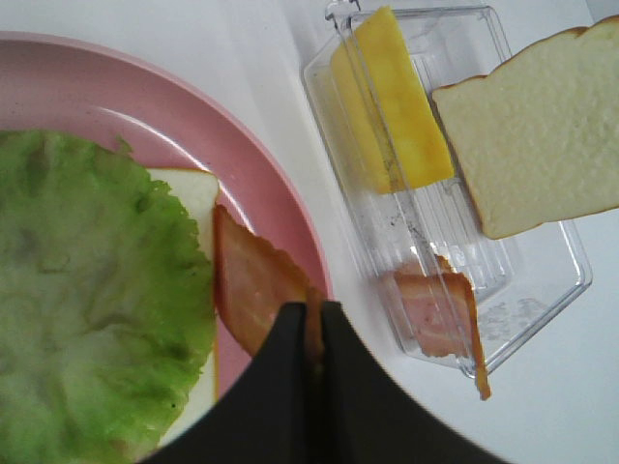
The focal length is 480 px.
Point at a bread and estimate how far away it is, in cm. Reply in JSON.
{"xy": [532, 128], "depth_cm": 28.2}
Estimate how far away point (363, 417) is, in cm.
7.0
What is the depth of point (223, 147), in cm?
20.6
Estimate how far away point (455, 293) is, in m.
0.219
